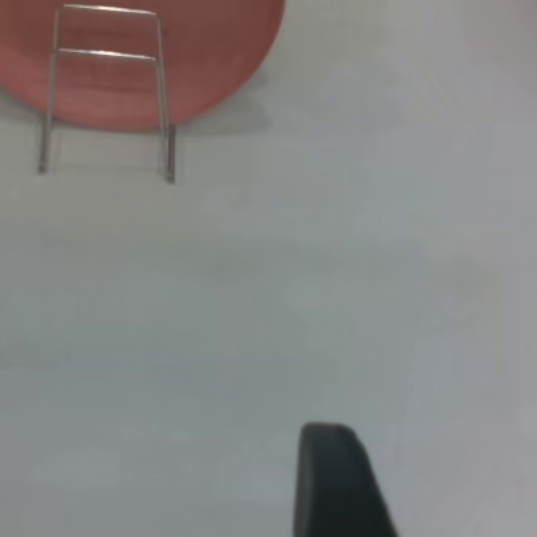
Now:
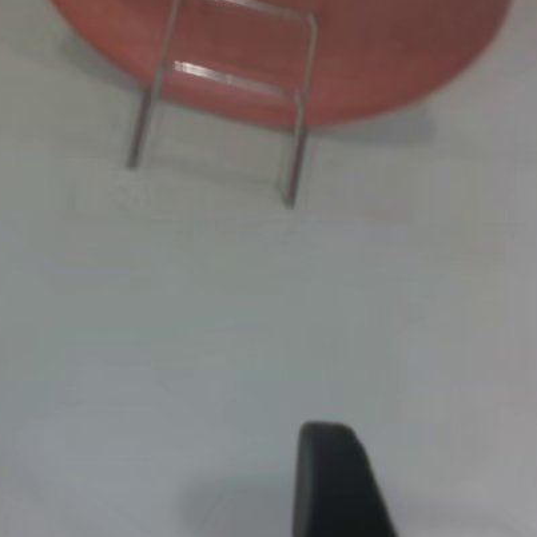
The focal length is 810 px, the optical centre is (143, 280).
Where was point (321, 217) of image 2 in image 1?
[196, 187]
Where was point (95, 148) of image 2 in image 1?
[10, 165]
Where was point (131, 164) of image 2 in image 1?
[41, 171]
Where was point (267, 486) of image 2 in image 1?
[192, 384]
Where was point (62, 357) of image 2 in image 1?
[5, 316]
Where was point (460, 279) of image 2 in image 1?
[310, 215]
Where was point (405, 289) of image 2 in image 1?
[271, 227]
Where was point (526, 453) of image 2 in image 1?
[389, 326]
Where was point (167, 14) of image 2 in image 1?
[51, 54]
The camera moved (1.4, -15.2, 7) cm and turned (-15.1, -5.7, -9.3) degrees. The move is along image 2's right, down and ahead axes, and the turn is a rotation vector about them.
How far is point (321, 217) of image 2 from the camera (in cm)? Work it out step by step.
Match in image 1: (196, 187)
Lens distortion: small
With the camera's turn undone = (196, 187) rotated by (15.1, 5.7, 9.3) degrees = (318, -26)
Shift in y = -26 - 217 = -243 px
Pixels from centre = -26 - 280 = -306 px
Depth = (focal length * move down - pixels from centre * move ahead) / shift = (810 * (-15.2) - (-306) * 7) / (-243) = (-12312 - (-2142)) / (-243) = -10170 / (-243) = 41.9 cm
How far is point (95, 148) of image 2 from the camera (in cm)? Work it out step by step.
Match in image 1: (10, 165)
Lens distortion: small
With the camera's turn undone = (10, 165) rotated by (15.1, 5.7, 9.3) degrees = (124, -79)
Shift in y = -79 - 148 = -227 px
Pixels from centre = -79 - 280 = -359 px
Depth = (focal length * move down - pixels from centre * move ahead) / shift = (810 * (-15.2) - (-359) * 7) / (-227) = (-12312 - (-2513)) / (-227) = -9799 / (-227) = 43.2 cm
